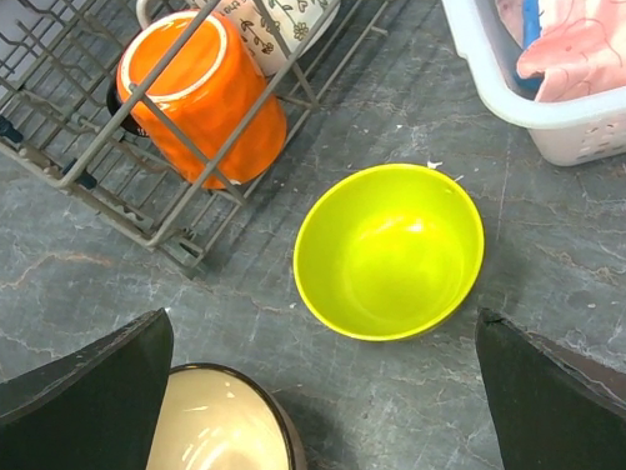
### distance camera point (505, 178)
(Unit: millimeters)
363 mm, roughly.

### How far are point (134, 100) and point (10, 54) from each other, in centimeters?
Roughly 46.8 cm in a straight line.

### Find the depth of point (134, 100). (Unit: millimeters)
It's about 281 mm away.

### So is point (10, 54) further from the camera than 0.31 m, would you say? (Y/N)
Y.

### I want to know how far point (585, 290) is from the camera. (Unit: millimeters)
311 mm from the camera.

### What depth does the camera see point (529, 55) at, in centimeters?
Close to 33.4 cm.

